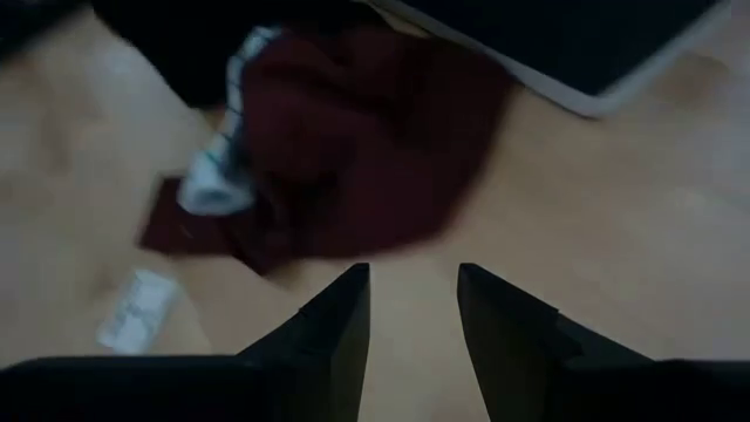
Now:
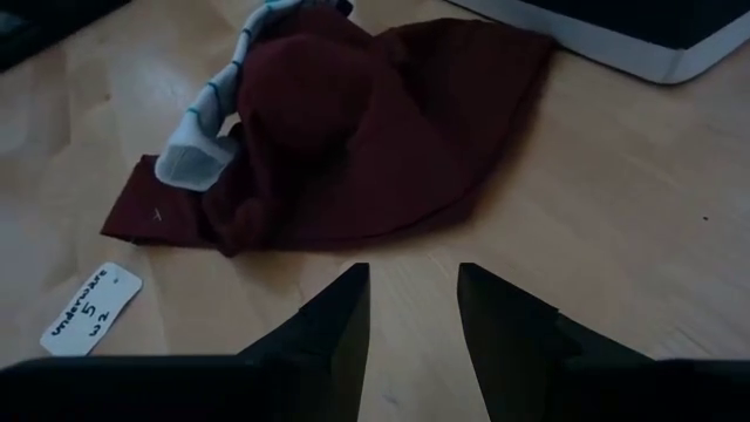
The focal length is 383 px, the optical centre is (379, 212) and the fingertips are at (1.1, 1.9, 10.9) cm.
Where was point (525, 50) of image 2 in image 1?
[483, 86]
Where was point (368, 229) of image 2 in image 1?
[365, 242]
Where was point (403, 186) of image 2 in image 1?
[393, 209]
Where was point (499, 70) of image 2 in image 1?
[463, 105]
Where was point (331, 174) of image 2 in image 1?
[332, 198]
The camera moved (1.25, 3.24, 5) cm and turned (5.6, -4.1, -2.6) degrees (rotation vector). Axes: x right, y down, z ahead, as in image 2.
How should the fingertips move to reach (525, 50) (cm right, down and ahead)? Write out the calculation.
Same point in image 1: (483, 86)
Lens distortion: small
With the camera's turn undone = (483, 86) rotated by (-5.6, 4.1, 2.6) degrees = (515, 129)
Shift in y = 129 - 50 = 79 px
Pixels from centre = 129 - 212 = -83 px
Depth = (focal length × move down - pixels from centre × move ahead) / shift = (383 × 3.24 - (-83) × 5) / 79 = (1240.92 - (-415)) / 79 = 1655.92 / 79 = 21.0 cm
Right of the camera ≈ 8.1 cm
Down from the camera ≈ -9.0 cm
From the fingertips = (right, down, depth) - fingertips = (8.1, -9.0, 21.0) - (1.1, 1.9, 10.9) = (7.0, -10.9, 10.1) cm
Between the fingers? no
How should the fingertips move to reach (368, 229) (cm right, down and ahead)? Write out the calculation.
Same point in image 1: (365, 242)
Lens distortion: small
With the camera's turn undone = (365, 242) rotated by (-5.6, 4.1, 2.6) degrees = (390, 280)
Shift in y = 280 - 229 = 51 px
Pixels from centre = 280 - 212 = 68 px
Depth = (focal length × move down - pixels from centre × move ahead) / shift = (383 × 3.24 - 68 × 5) / 51 = (1240.92 - 340) / 51 = 900.92 / 51 = 17.7 cm
Right of the camera = (x - centre x) × depth / focal length = (368 - 379) × 17.7 / 383 = -0.5 cm
Down from the camera = (y - centre y) × depth / focal length = (229 - 212) × 17.7 / 383 = 0.8 cm
From the fingertips = (right, down, depth) - fingertips = (-0.5, 0.8, 17.7) - (1.1, 1.9, 10.9) = (-1.6, -1.1, 6.8) cm
Between the fingers? no
